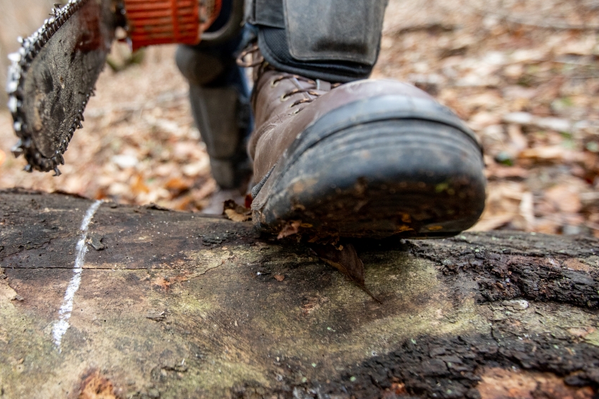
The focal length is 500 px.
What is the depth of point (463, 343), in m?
0.270
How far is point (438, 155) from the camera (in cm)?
23.9
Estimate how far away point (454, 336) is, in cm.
27.5
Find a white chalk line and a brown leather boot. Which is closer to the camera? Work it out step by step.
White chalk line: pixel (75, 277), depth ~ 30.6 cm
Brown leather boot: pixel (359, 160), depth ~ 24.5 cm
Comparison: 24.5 < 30.6
Closer to the camera: brown leather boot
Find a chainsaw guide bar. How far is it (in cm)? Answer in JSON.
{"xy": [59, 75], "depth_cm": 33.1}
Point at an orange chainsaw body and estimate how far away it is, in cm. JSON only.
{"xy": [168, 2], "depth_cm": 47.4}
